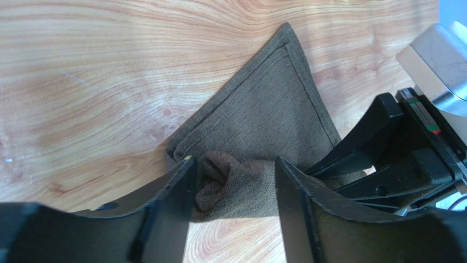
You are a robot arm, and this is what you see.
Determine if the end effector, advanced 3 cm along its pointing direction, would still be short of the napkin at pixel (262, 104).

yes

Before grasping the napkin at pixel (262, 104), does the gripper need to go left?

no

